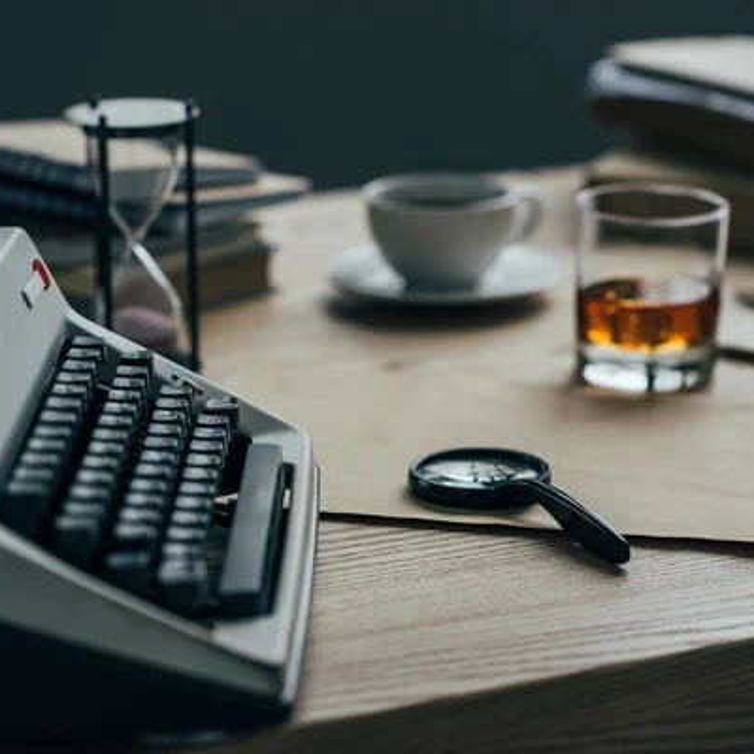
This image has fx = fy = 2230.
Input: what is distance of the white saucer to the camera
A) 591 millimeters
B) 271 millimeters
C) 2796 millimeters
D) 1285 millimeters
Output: D)
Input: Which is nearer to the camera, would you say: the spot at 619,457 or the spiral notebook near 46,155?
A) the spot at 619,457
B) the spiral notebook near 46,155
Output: A)
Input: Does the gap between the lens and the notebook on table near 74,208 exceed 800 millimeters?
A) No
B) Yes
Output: B)
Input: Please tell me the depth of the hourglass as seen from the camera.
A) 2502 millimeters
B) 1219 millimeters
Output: B)
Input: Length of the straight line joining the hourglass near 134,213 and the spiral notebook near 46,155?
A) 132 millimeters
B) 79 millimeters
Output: B)
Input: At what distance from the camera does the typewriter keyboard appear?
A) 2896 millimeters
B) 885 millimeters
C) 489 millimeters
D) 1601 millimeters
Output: B)
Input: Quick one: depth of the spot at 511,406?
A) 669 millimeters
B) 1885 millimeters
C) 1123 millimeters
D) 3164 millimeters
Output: C)
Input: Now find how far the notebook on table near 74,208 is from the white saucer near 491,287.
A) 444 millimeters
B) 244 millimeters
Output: B)
